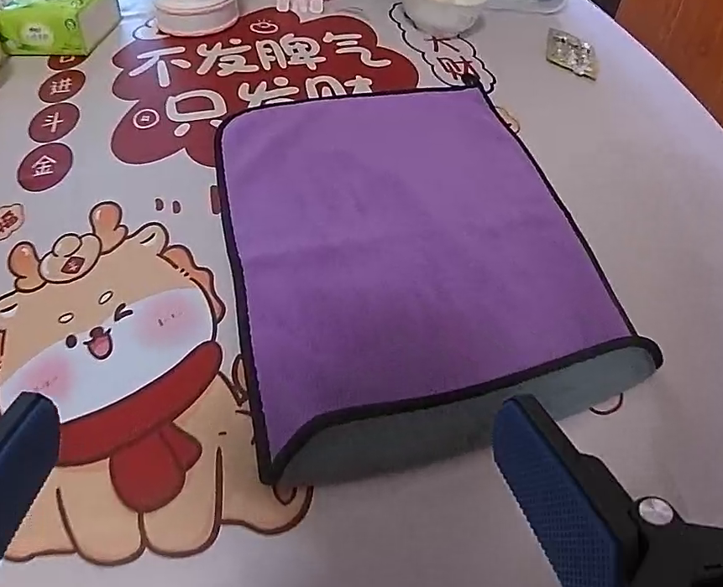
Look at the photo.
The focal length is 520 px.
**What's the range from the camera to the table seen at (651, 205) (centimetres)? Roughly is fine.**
~46 centimetres.

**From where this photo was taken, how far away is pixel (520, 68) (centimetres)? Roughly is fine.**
~57 centimetres.

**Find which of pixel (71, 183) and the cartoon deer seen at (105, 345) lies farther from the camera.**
Pixel (71, 183).

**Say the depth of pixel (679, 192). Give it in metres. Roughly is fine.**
~0.49 metres.

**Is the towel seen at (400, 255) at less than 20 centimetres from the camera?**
No.

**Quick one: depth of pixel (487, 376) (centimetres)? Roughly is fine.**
~33 centimetres.

